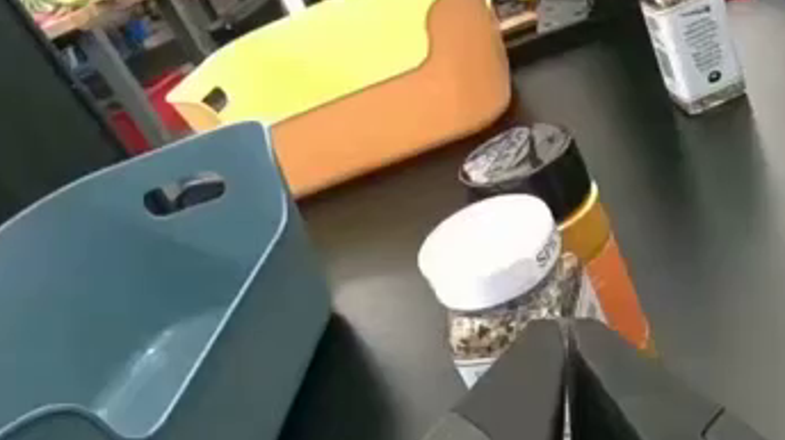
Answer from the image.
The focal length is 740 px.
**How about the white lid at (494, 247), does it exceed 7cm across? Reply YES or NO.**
NO

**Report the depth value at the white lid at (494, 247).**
The camera is 22.7cm from the white lid at (494, 247).

